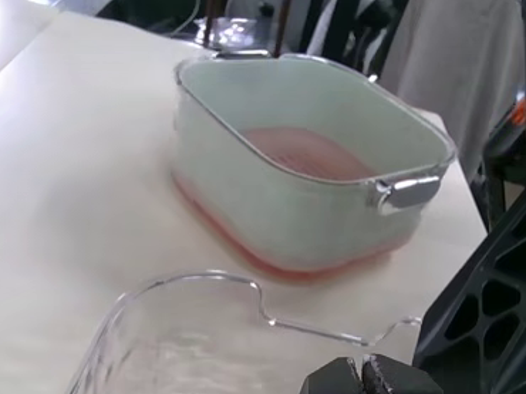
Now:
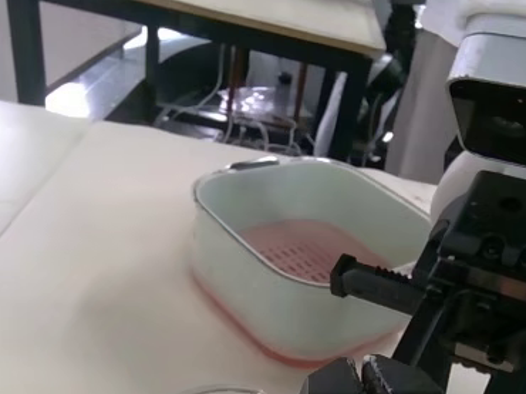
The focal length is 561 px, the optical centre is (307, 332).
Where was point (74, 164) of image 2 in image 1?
[39, 53]
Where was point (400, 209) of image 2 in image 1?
[401, 118]
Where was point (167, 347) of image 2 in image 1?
[142, 248]
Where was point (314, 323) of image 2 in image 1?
[309, 227]
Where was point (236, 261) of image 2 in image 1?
[225, 152]
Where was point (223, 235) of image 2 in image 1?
[211, 122]
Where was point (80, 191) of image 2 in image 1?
[45, 81]
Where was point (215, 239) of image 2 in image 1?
[201, 128]
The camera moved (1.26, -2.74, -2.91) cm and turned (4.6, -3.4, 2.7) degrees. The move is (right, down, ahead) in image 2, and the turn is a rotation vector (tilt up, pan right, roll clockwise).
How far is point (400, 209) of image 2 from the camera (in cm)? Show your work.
Match in image 1: (401, 118)
Lens distortion: small
Corrected for the turn = (401, 118) rotated by (-4.6, 3.4, -2.7) degrees = (424, 161)
Shift in y = 161 - 209 = -48 px
Pixels from centre = 161 - 332 = -171 px
Depth = (focal length × move down - pixels from centre × move ahead) / shift = (561 × (-2.74) - (-171) × (-2.91)) / (-48) = (-1537.14 - 497.61) / (-48) = -2034.75 / (-48) = 42.4 cm
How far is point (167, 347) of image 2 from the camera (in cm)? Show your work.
Match in image 1: (142, 248)
Lens distortion: small
Corrected for the turn = (142, 248) rotated by (-4.6, 3.4, -2.7) degrees = (176, 301)
Shift in y = 301 - 347 = -46 px
Pixels from centre = 301 - 332 = -31 px
Depth = (focal length × move down - pixels from centre × move ahead) / shift = (561 × (-2.74) - (-31) × (-2.91)) / (-46) = (-1537.14 - 90.21) / (-46) = -1627.35 / (-46) = 35.4 cm
